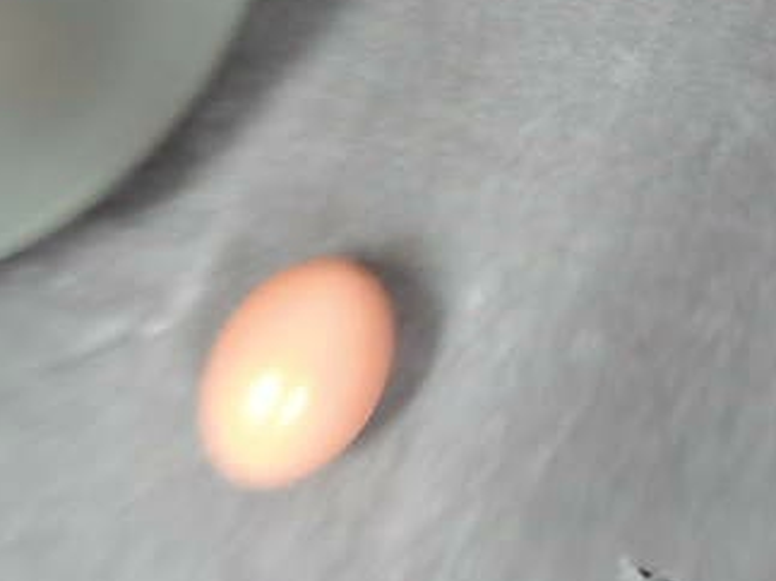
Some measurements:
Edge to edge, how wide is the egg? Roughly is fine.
4 centimetres.

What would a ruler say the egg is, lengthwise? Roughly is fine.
6 centimetres.

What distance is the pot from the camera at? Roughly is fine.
24 centimetres.

